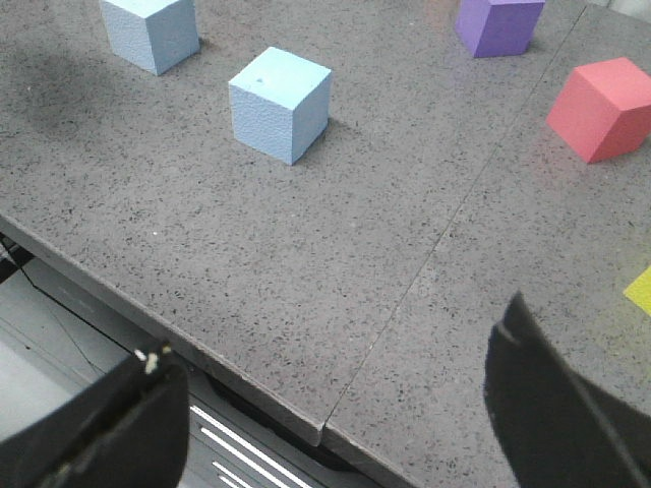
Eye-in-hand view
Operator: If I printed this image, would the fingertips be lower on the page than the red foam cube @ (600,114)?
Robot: Yes
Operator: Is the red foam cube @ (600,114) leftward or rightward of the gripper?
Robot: Right
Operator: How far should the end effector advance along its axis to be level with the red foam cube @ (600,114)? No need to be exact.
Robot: 336 millimetres
